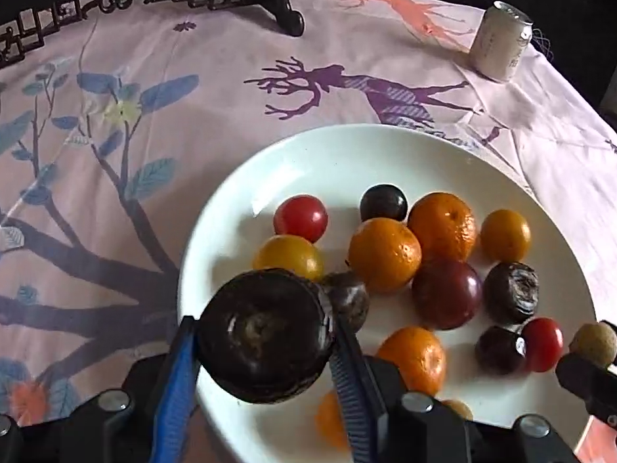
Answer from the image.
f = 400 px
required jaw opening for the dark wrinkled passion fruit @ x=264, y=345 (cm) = 3.8
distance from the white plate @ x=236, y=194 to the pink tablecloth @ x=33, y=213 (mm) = 146
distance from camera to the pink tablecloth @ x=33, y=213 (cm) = 24.7
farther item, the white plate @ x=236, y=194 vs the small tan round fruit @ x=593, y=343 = white plate
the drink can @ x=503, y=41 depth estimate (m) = 0.376
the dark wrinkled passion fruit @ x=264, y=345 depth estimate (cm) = 10.7
